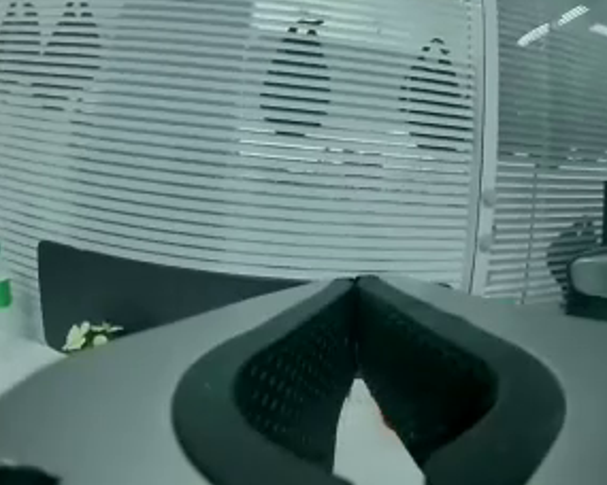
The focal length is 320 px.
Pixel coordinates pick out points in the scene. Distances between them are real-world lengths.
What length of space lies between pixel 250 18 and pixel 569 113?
0.762 metres

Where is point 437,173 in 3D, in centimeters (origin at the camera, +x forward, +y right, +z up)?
(60.3, 26.9, 12.8)

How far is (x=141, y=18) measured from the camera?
1.725ft

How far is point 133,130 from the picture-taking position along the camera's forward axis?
0.585 meters

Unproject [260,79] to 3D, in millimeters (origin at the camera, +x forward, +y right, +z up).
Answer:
(560, -90, 305)

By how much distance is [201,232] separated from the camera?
24.70 inches

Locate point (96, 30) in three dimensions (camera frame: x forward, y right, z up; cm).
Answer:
(53.2, -46.4, 40.6)

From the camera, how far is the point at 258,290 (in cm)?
57.5

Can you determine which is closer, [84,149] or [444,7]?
[444,7]

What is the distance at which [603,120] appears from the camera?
0.559 meters

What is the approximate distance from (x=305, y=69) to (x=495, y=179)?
1.440 feet

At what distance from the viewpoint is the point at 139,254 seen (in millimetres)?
637

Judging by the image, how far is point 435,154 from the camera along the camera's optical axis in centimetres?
59.4

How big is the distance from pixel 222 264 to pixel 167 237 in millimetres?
120

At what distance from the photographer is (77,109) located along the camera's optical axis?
574 millimetres

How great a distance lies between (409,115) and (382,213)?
20.5cm

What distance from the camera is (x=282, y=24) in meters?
0.529

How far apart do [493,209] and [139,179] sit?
697mm

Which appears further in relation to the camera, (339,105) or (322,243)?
(322,243)

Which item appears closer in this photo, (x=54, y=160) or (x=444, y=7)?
(x=444, y=7)

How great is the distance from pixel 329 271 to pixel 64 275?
1.633 feet
